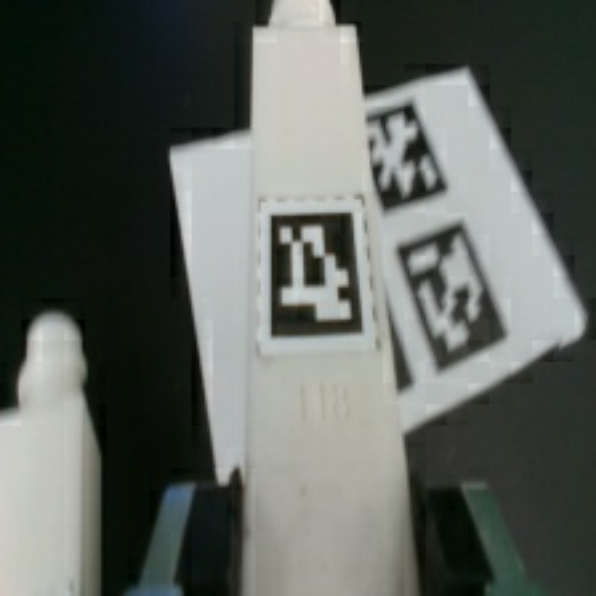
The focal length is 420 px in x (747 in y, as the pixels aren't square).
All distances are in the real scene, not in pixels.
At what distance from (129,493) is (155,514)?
1.3 centimetres

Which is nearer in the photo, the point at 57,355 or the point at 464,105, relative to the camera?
the point at 57,355

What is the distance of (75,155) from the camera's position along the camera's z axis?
0.776ft

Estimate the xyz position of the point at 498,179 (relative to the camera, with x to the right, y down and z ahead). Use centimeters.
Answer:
(12.7, -4.1, 27.2)

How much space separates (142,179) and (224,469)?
11.0 cm

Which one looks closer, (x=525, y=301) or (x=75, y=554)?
(x=75, y=554)

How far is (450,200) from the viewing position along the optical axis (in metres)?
0.260

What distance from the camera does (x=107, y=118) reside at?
25.0cm

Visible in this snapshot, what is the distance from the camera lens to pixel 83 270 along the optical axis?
21.1cm

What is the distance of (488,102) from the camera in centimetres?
30.0

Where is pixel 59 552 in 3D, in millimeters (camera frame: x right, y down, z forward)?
(-80, 48, 139)

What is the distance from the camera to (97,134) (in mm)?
244

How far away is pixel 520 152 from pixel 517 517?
15.1cm

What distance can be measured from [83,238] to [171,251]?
4.4 centimetres

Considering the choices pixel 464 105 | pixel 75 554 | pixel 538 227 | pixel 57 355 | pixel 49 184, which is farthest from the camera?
pixel 464 105

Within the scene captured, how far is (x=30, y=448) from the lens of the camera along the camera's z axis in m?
0.148

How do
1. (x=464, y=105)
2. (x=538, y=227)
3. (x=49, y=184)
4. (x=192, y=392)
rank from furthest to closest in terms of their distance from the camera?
(x=464, y=105) → (x=538, y=227) → (x=49, y=184) → (x=192, y=392)

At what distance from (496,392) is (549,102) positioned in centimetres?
16.3

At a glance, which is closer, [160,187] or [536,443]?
[536,443]

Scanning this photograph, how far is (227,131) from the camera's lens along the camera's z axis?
0.844 feet

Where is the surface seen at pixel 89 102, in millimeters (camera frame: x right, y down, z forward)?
(-127, -64, 252)

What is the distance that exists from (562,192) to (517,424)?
4.58 inches

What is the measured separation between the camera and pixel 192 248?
224 mm
